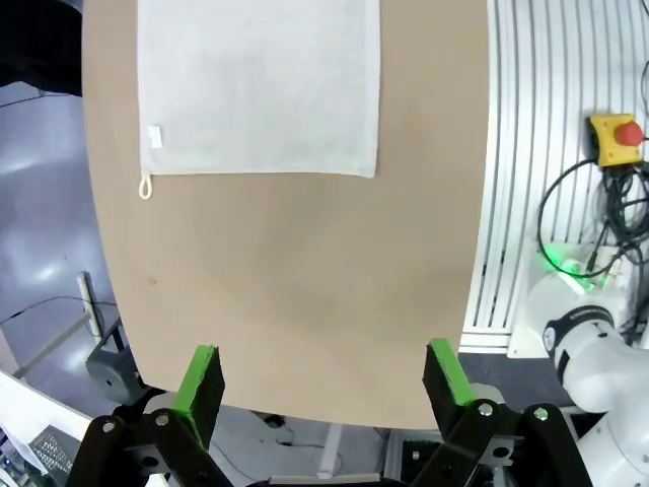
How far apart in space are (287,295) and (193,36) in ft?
1.27

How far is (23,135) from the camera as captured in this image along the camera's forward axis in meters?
1.56

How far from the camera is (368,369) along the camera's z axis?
0.55 m

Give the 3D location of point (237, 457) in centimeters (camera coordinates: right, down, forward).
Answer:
(-57.2, 138.3, 214.1)

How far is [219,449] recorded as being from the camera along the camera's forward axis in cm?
213.3

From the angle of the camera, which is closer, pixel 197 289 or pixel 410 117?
pixel 410 117

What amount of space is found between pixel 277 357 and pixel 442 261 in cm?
30.2

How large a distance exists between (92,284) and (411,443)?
1.93 metres

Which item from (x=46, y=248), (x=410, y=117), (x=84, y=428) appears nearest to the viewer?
(x=410, y=117)

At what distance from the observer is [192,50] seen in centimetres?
41.9

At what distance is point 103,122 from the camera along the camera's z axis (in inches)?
18.97

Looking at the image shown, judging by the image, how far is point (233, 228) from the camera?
50.4 centimetres

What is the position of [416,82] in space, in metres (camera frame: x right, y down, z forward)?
(0.108, -0.195, 0.390)

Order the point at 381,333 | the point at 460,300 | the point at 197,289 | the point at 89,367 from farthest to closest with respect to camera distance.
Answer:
the point at 89,367 → the point at 197,289 → the point at 381,333 → the point at 460,300

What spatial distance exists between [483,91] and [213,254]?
16.74 inches

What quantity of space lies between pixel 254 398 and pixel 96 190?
457 millimetres

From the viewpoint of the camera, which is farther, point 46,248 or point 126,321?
point 46,248

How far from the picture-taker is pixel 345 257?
48.7 cm

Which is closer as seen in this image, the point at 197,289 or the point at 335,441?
the point at 197,289

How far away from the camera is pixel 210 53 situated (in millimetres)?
416

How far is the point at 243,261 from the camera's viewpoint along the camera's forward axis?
1.704 feet

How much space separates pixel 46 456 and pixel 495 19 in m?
1.75

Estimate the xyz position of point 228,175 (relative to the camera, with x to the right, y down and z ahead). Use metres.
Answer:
(-0.127, -0.100, 0.475)
